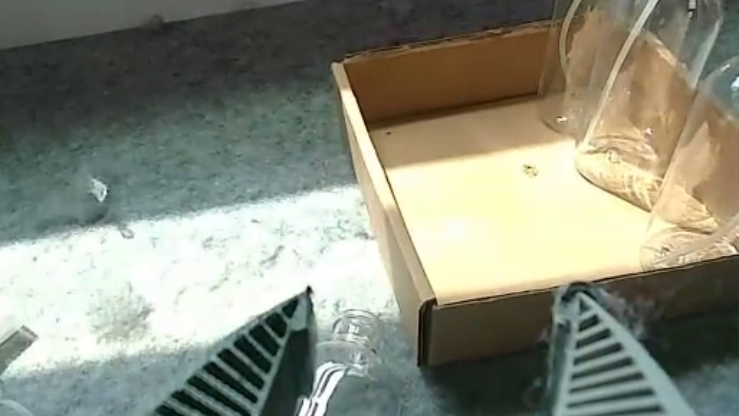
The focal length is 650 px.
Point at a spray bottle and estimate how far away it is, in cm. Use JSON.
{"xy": [667, 7], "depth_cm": 24.3}
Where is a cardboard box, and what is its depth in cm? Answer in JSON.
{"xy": [485, 215], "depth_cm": 29.4}
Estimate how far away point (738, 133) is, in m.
0.246
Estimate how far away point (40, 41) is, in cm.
43.4
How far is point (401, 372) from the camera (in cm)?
24.5
